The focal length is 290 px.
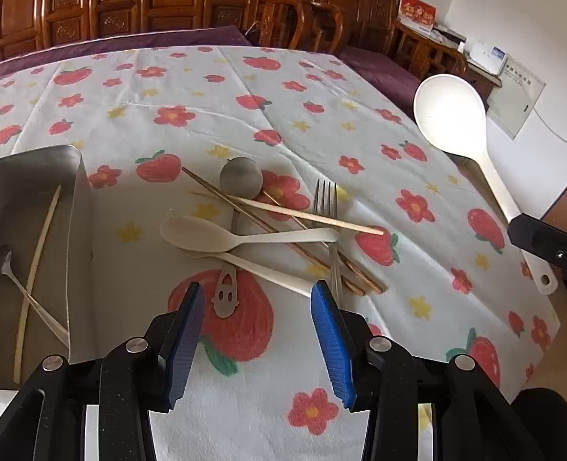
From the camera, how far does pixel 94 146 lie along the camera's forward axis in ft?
0.931

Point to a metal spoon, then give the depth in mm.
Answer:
[20,281], 167 mm

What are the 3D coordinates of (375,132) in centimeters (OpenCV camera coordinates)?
(15.1, -15.7, 44.2)

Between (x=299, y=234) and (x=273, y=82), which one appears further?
(x=273, y=82)

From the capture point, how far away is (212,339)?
19.4 centimetres

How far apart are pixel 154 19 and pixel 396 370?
52.26 inches

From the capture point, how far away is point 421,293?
262 millimetres

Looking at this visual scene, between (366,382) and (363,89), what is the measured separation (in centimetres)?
61.7

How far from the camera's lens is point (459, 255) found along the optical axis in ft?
1.016

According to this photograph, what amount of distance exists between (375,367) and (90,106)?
45.4 cm

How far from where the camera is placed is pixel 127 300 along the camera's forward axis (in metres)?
0.194

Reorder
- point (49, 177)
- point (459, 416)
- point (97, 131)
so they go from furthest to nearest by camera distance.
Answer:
point (97, 131) → point (49, 177) → point (459, 416)

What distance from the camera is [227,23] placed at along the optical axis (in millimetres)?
1021

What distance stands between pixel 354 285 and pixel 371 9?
1552 millimetres

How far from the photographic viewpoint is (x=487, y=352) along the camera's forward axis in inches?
9.14

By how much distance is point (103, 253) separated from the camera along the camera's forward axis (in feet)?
0.691

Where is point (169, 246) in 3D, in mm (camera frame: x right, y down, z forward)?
(-94, 14, 232)
